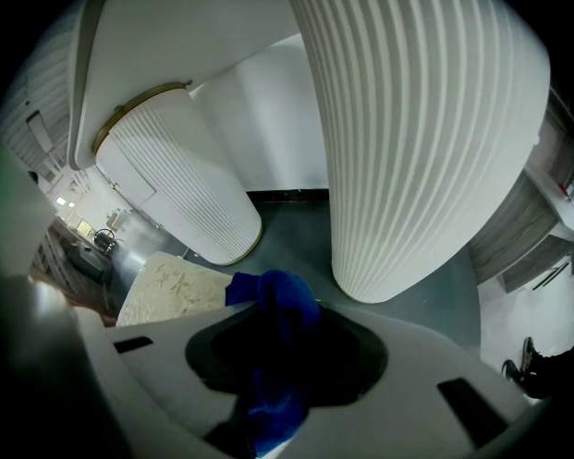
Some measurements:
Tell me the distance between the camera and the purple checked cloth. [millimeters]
I can't spot any purple checked cloth.
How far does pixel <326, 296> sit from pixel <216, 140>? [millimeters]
About 929 millimetres, straight-line.
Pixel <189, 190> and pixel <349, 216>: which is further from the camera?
My answer is pixel <189, 190>.
